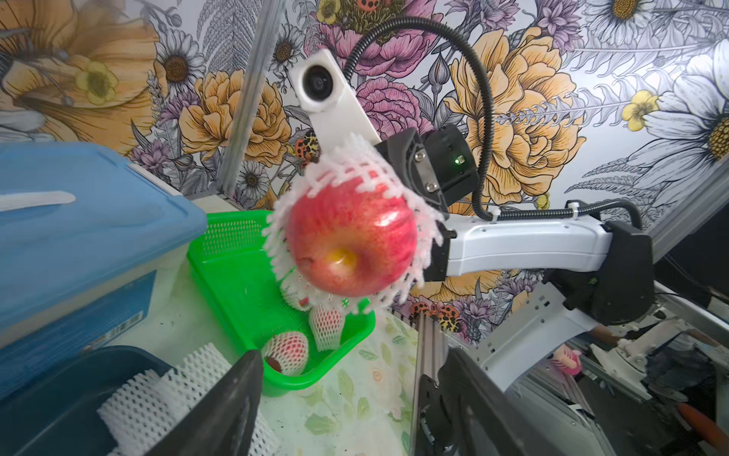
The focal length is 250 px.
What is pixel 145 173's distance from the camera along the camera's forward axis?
40.4 cm

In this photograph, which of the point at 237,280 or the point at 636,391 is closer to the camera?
the point at 237,280

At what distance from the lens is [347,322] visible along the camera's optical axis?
0.538 meters

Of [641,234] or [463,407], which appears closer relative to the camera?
[463,407]

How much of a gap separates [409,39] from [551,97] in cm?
33.5

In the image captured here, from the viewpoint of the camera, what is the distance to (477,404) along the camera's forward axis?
7.3cm

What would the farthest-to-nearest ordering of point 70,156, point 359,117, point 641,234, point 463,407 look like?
point 70,156 > point 641,234 > point 359,117 > point 463,407

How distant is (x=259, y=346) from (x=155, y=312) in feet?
0.569

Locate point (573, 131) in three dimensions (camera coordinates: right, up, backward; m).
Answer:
(0.478, 0.183, -0.562)

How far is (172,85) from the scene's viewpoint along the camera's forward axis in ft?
1.790

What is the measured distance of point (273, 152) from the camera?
2.566 ft

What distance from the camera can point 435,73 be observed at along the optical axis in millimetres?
603

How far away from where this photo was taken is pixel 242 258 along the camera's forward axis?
0.606 meters

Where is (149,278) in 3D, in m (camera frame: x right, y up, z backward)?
(-0.283, -0.074, -0.350)

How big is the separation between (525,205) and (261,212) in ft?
2.131

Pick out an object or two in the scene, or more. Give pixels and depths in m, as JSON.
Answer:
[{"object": "green lattice basket", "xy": [237, 276], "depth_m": 0.558}, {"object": "red apple", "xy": [351, 237], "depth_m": 0.102}]

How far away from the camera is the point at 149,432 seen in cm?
26.8

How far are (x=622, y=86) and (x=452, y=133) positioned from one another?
0.538 meters
